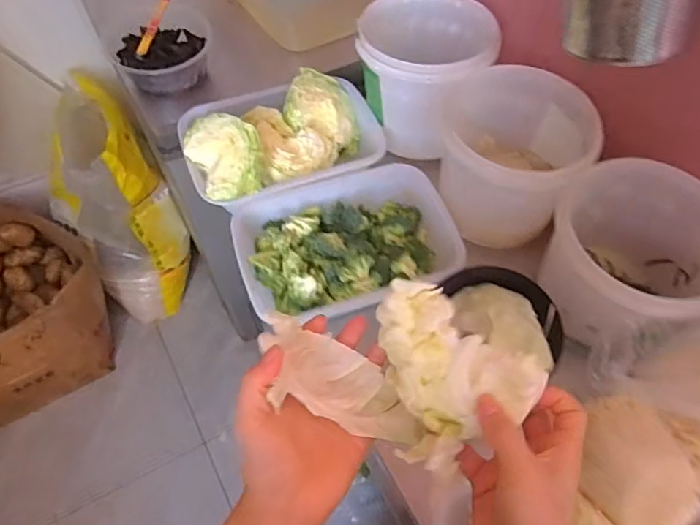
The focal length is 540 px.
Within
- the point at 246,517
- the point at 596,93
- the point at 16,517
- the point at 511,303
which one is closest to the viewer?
the point at 246,517

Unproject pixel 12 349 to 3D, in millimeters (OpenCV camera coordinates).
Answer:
(-790, 205, 1338)

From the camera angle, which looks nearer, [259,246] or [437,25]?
[259,246]

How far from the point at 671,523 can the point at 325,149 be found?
0.67 metres

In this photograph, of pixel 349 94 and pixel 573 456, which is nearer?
pixel 573 456

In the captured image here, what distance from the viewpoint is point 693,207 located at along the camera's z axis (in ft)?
2.22

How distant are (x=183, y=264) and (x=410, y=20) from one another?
1.05 metres

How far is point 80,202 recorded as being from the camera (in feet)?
4.48

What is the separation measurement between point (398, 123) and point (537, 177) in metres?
0.25

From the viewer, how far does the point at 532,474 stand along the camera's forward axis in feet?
1.09

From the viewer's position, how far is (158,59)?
3.028ft

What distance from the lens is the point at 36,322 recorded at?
136.3cm

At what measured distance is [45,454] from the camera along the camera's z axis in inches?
58.20

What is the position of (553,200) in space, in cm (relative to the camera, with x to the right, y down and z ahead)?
(26.5, -8.0, 68.8)

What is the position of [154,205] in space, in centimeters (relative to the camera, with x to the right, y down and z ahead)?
(-50.4, -14.7, 145.2)

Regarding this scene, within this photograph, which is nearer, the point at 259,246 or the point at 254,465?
the point at 254,465

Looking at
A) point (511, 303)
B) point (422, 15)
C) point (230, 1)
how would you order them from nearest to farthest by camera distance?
1. point (511, 303)
2. point (422, 15)
3. point (230, 1)

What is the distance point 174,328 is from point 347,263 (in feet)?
3.72

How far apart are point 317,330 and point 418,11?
0.66 meters

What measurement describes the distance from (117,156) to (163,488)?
87.1cm

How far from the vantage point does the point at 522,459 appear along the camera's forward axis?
0.34 meters

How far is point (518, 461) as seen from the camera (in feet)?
1.11

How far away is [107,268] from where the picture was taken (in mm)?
1491
